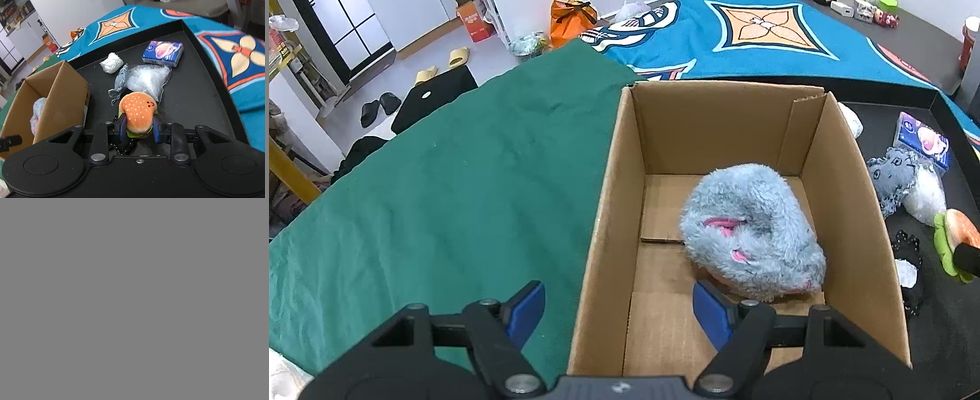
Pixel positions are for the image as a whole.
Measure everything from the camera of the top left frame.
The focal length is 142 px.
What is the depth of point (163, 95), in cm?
23.1
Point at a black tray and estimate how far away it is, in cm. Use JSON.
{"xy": [208, 90], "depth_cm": 20.8}
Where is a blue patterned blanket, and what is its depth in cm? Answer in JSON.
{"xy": [250, 64], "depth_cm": 20.6}
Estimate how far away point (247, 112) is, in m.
0.165
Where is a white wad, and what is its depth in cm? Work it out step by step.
Location: (111, 63)
Edges: (103, 71), (118, 56)
Size in pixels = sqrt((118 - 103)^2 + (71 - 56)^2) = 21 px
Physical size ≈ 4.4 cm
Distance from the camera = focal length * physical size / size in pixels = 142 * 4.4 / 21 = 29.8 cm
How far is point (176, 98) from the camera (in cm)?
21.9
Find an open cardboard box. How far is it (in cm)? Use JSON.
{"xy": [60, 86], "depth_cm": 19.9}
